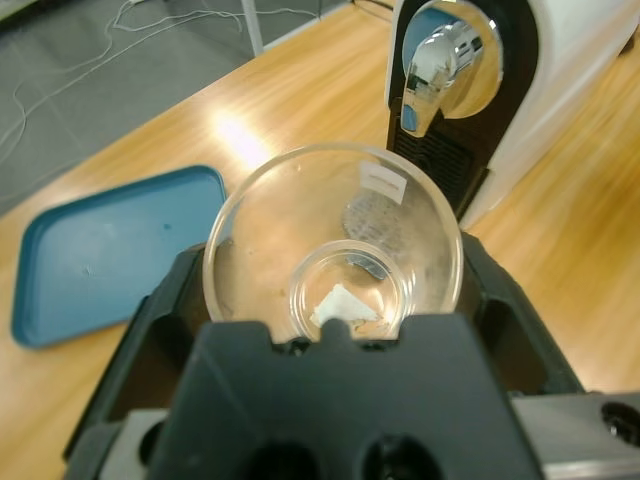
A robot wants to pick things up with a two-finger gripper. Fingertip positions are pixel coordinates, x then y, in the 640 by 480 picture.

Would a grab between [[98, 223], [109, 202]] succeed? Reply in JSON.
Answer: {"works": false, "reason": "misses"}

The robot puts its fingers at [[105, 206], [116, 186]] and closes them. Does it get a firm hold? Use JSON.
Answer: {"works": true}

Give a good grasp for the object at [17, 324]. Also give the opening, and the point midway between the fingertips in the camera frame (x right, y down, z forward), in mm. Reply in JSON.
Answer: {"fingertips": [[115, 180], [116, 209]], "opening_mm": 48, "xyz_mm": [-259, -79, 363]}

